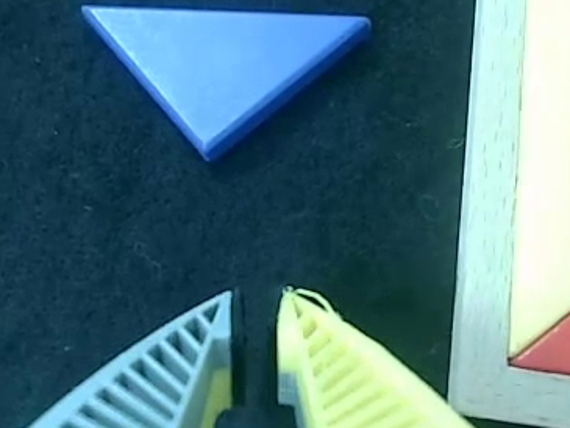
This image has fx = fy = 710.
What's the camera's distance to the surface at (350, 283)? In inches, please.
5.9
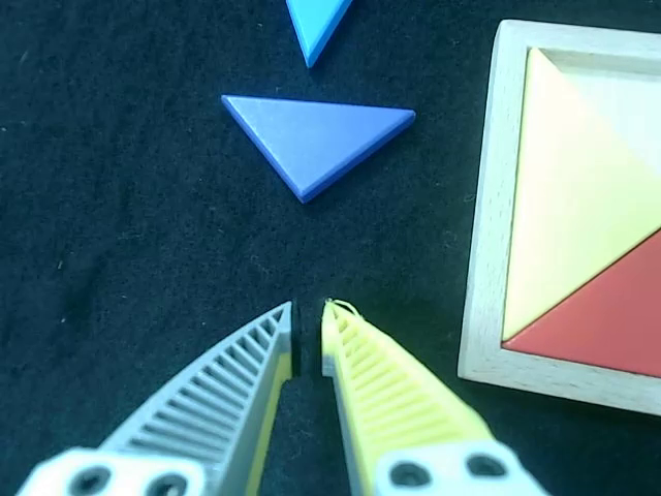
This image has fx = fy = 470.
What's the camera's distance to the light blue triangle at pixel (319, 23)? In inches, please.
6.5
